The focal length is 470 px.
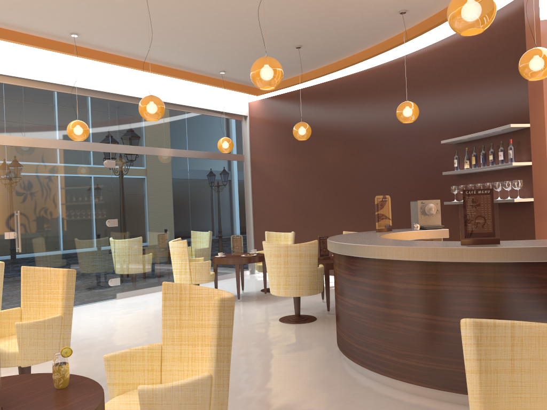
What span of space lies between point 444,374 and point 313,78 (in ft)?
22.0

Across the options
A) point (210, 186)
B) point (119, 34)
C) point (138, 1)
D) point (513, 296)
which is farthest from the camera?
point (210, 186)

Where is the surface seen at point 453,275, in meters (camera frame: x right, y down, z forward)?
(1.24, 0.49, 3.26)

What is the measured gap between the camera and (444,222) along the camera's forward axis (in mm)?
7042

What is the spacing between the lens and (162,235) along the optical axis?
28.7ft

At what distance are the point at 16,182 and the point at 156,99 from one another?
3.00 m

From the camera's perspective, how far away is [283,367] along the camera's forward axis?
4.21 meters

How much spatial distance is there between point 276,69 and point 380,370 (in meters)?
2.64

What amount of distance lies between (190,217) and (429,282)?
6.52 metres

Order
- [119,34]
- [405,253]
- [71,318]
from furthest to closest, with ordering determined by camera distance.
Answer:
1. [119,34]
2. [71,318]
3. [405,253]

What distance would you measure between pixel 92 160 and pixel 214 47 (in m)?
2.71

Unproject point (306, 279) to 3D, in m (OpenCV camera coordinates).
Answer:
(0.40, 0.89, 5.69)

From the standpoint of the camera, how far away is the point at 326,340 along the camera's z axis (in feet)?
16.4

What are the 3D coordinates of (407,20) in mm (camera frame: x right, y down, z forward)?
(1901, -2612, 6703)

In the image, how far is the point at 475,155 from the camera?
6.28m

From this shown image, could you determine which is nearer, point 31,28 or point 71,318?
point 71,318

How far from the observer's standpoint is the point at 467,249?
3167 mm

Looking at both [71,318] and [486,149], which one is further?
[486,149]

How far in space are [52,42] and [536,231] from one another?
6.93 meters

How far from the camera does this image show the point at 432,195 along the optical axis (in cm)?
723

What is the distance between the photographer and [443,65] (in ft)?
22.8

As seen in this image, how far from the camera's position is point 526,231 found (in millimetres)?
5634

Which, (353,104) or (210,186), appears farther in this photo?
(210,186)
